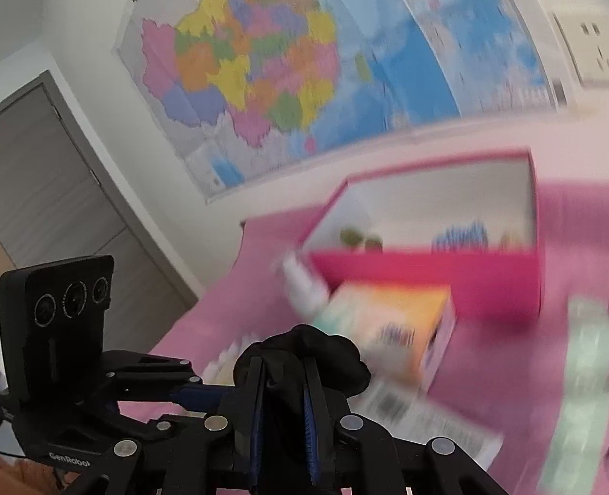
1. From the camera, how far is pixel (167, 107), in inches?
27.8 inches.
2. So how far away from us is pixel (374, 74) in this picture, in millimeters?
358 millimeters.
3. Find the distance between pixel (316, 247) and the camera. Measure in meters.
0.396 meters.
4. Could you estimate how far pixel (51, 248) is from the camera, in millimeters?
1077 millimeters.
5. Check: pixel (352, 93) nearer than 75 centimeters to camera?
Yep.
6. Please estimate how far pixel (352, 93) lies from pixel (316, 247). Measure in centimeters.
23.9 centimeters.
